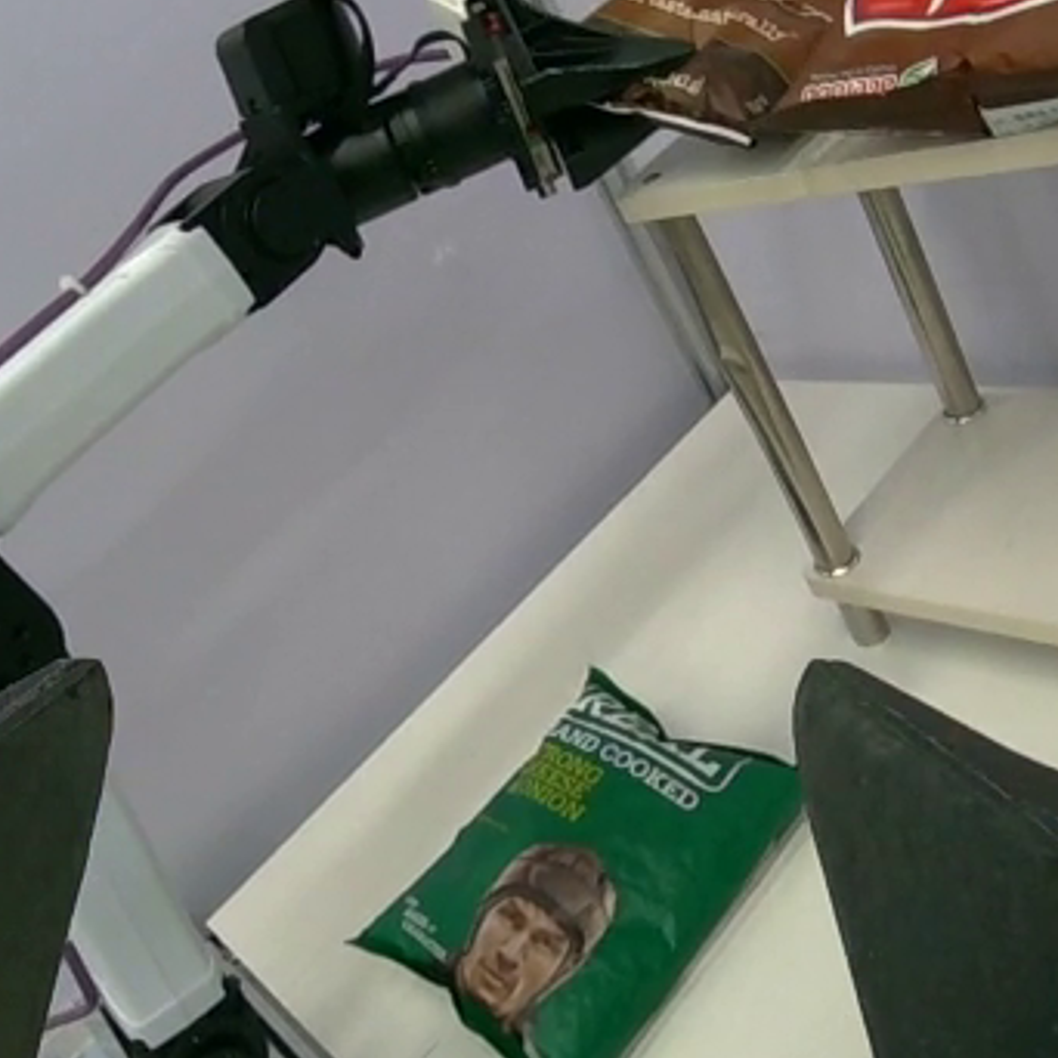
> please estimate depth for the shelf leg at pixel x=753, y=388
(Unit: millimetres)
approx. 710 millimetres
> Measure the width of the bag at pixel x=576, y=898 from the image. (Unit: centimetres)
approx. 20.8 centimetres
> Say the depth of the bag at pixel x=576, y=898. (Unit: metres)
approx. 0.679 metres
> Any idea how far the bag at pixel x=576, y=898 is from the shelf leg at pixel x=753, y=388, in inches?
approx. 12.2 inches
